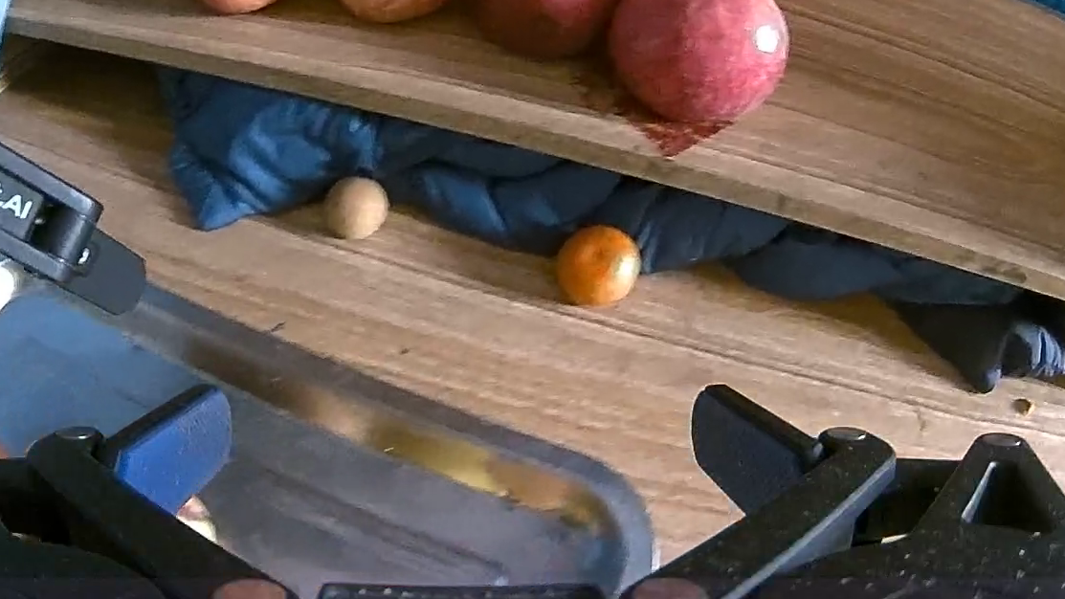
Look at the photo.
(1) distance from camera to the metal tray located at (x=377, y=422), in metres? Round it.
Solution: 0.26m
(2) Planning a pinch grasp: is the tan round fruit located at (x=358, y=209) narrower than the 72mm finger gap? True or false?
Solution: true
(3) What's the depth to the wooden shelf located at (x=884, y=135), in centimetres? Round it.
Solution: 28cm
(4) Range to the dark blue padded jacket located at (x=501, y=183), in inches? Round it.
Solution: 12in
